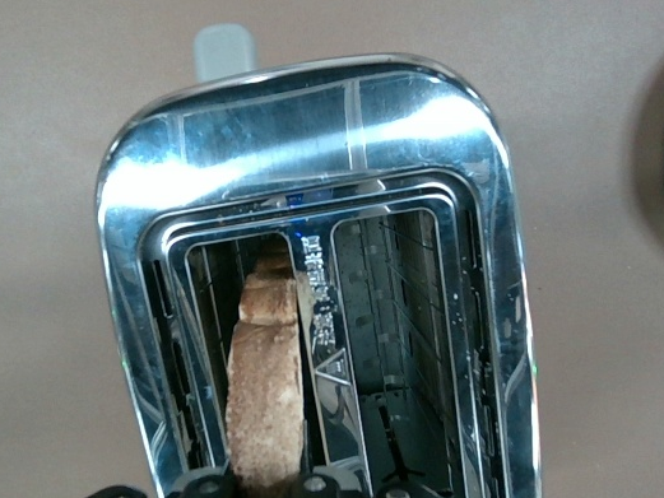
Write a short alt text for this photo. Bread in one slot of a shiny metal toaster, seen from above
Depth estimate for the toaster at 430,142, please. Around 16.9 centimeters.
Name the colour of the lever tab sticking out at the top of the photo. Light grey
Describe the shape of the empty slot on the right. It is a long, narrow rectangle with rounded corners.
Let me know the depth of the point at 447,144. Around 16.9 centimeters.
